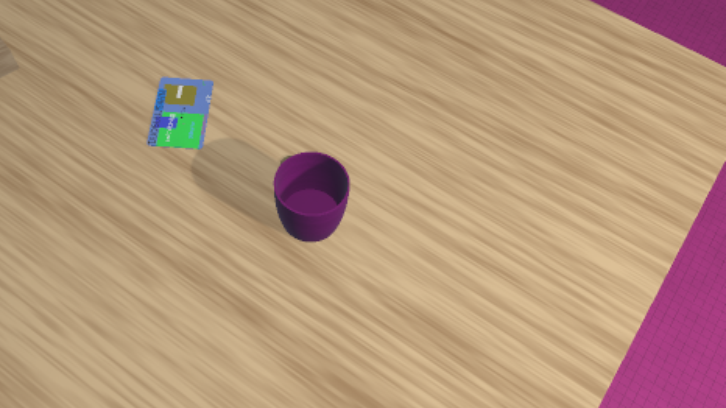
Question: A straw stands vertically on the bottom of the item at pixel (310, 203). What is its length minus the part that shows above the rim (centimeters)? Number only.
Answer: 5.1

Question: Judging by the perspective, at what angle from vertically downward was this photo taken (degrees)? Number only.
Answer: 32

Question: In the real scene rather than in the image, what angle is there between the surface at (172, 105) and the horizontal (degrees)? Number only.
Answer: 0

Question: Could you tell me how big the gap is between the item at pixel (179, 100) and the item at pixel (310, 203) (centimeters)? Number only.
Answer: 10.0

